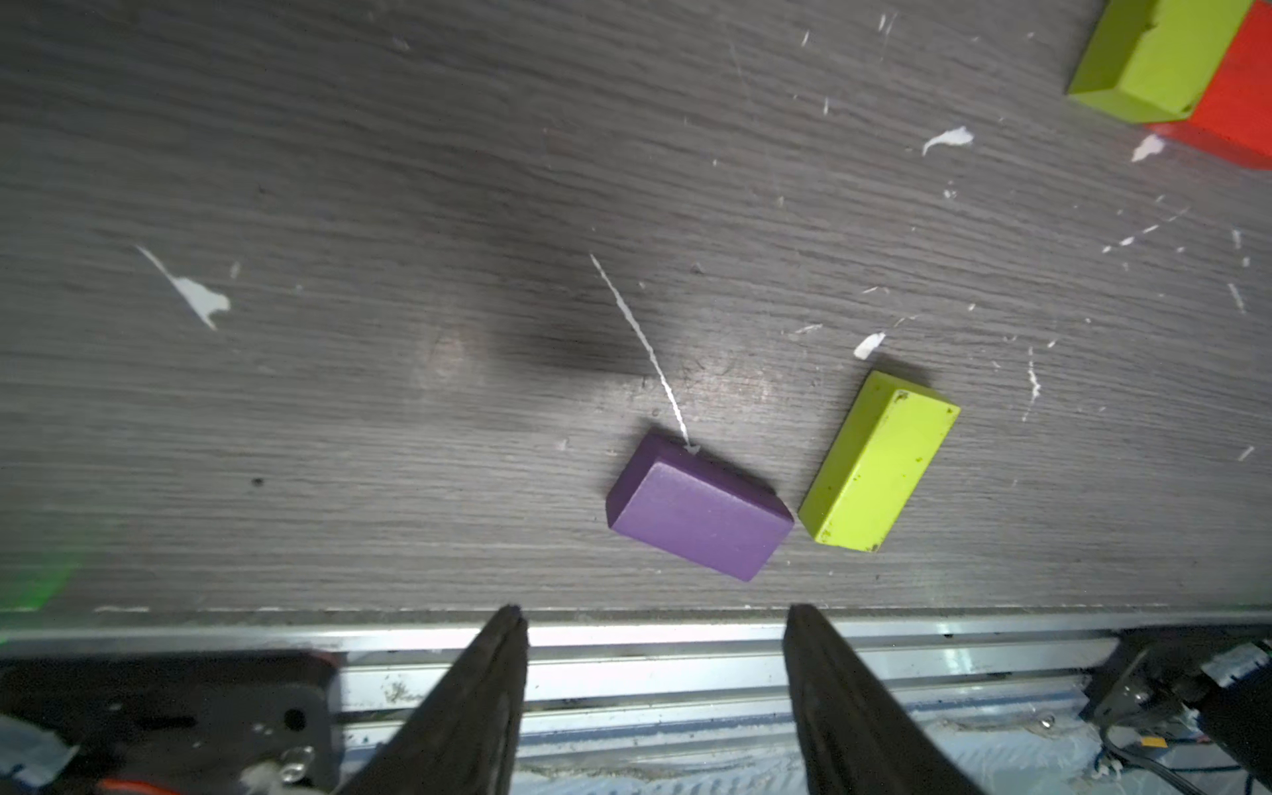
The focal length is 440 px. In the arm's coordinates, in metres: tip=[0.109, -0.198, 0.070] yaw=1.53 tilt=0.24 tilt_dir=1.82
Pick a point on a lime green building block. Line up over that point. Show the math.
Lime green building block: at (898, 423)
Where the gripper would land: (607, 468)
Gap right in the picture ≈ 0.095 m
Gap up in the picture ≈ 0.015 m
Picture right, in the arm's axes = (cos(yaw), sin(yaw)) = (cos(1.53), sin(1.53)) = (0.041, 0.999)
Picture up, in the arm's axes = (-sin(yaw), cos(yaw)) = (-0.999, 0.041)
Move = gap right · picture right + gap up · picture up = 0.095 · (0.041, 0.999) + 0.015 · (-0.999, 0.041) = (-0.011, 0.096) m
New position = tip + move = (0.109, -0.198) + (-0.011, 0.096) = (0.098, -0.102) m
Distance to move = √((-0.011)² + 0.096²) = 0.097 m
Lined up to begin with (within 0.02 m)? 0.097 ≥ 0.02, so no
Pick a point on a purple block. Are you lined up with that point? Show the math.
Purple block: at (678, 503)
Where the gripper would land: (607, 468)
Gap right in the picture ≈ 0.020 m
Gap up in the picture ≈ -0.005 m
Picture right, in the arm's axes = (cos(yaw), sin(yaw)) = (cos(1.53), sin(1.53)) = (0.041, 0.999)
Picture up, in the arm's axes = (-sin(yaw), cos(yaw)) = (-0.999, 0.041)
Move = gap right · picture right + gap up · picture up = 0.020 · (0.041, 0.999) + (-0.005) · (-0.999, 0.041) = (0.006, 0.020) m
New position = tip + move = (0.109, -0.198) + (0.006, 0.020) = (0.115, -0.178) m
Distance to move = √(0.006² + 0.020²) = 0.021 m
Lined up (within 0.02 m)? 0.021 ≥ 0.02, so no
